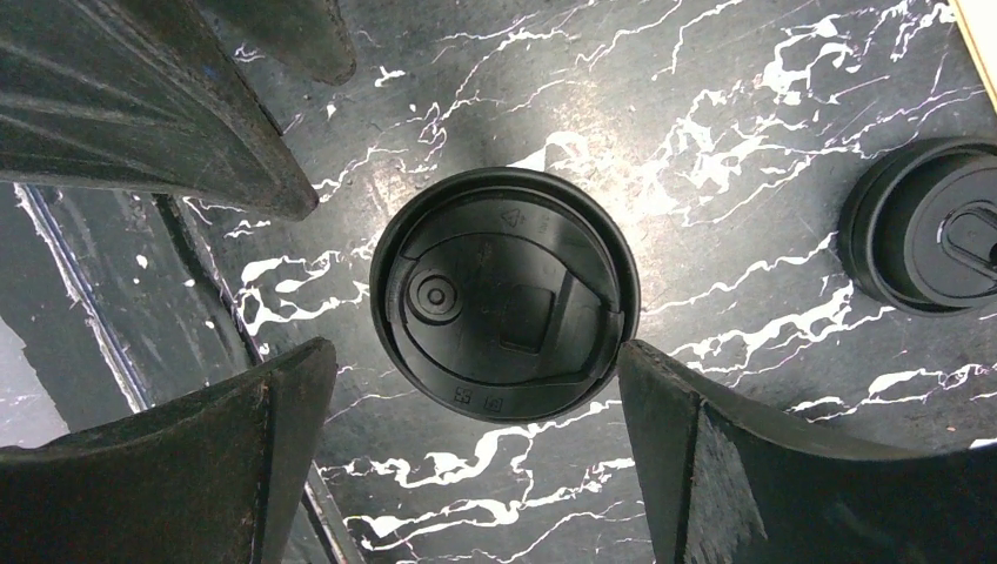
Prompt: For a two-finger grasp, how wide is the black lid @ x=507, y=290?
Response: 0.086 meters

Prompt: distance camera the black lid @ x=507, y=290
Response: 0.157 meters

